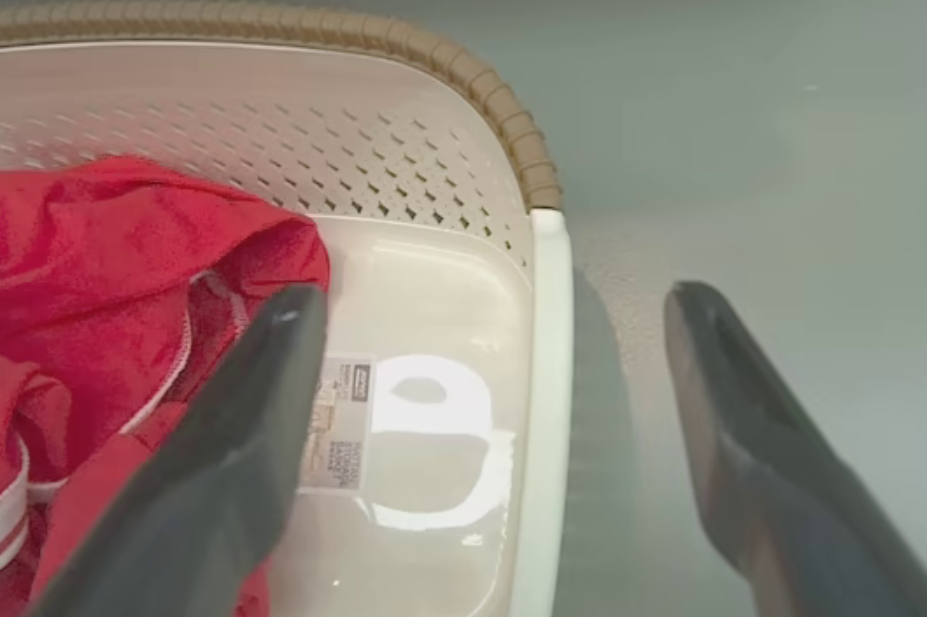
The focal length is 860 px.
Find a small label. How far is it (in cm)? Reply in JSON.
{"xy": [333, 470], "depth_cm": 34.2}
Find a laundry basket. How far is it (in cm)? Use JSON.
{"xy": [333, 111], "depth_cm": 29.6}
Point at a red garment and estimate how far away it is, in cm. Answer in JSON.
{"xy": [91, 272], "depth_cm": 30.3}
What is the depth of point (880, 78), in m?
0.357
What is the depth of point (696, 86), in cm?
37.3
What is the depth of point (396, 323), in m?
0.355
